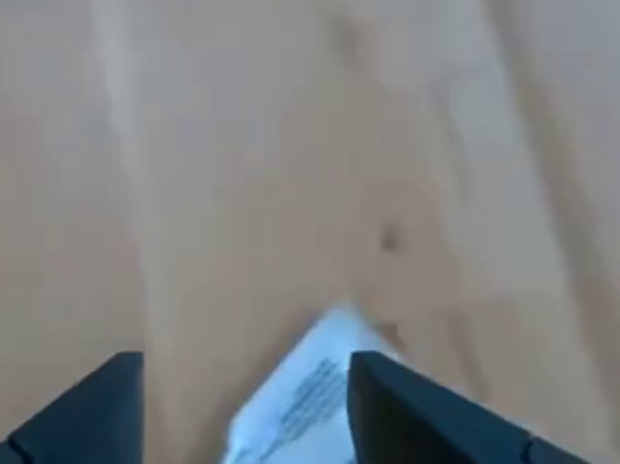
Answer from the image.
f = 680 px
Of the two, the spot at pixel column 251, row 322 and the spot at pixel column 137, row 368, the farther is the spot at pixel column 251, row 322.
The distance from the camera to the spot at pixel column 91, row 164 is 14.5 centimetres.
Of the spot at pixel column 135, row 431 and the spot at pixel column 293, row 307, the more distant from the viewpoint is the spot at pixel column 293, row 307.
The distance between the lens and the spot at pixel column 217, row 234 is 14.4 centimetres.
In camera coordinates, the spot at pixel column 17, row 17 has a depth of 15.2 centimetres.
